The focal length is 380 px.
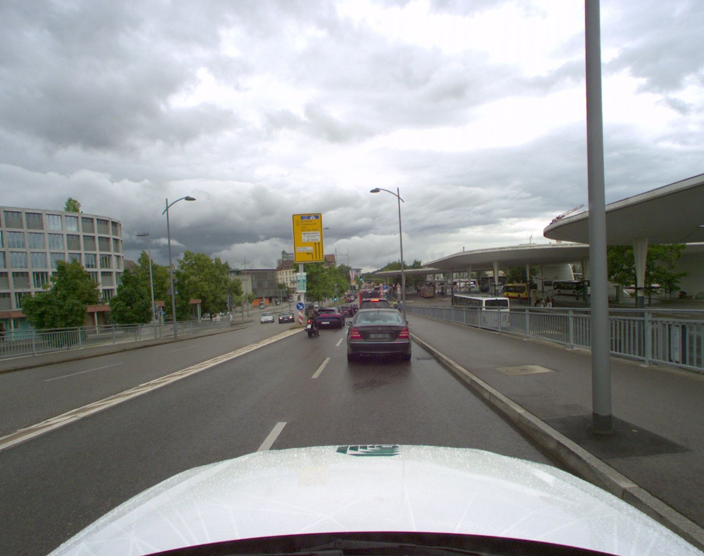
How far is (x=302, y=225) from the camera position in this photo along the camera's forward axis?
2964cm

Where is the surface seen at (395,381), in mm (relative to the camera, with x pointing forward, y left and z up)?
(7291, -871, -2018)

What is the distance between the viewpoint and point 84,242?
78.5 metres

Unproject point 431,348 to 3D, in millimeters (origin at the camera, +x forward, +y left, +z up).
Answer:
(11058, -2383, -2082)

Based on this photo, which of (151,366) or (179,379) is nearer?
(179,379)

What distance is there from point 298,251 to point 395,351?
21.5m

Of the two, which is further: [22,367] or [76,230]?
[76,230]

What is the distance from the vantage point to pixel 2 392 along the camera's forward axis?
316 inches

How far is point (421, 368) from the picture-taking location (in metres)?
8.52

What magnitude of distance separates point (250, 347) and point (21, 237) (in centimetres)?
8088

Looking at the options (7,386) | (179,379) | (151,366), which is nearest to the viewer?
(179,379)

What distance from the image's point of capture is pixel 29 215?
72.6 metres

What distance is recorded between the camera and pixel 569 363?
6.95 metres

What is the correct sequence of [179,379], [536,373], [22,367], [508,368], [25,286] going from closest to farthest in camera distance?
[536,373] < [508,368] < [179,379] < [22,367] < [25,286]

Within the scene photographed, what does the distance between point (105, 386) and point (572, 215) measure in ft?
63.0

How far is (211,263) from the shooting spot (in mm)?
60087

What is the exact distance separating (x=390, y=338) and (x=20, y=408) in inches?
278

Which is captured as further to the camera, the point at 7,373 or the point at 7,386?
the point at 7,373

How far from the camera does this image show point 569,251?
121ft

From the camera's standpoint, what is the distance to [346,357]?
10638 millimetres

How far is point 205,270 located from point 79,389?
5232cm

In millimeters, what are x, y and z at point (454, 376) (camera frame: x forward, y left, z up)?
(7868, -2187, -2074)

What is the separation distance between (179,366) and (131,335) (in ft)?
45.7
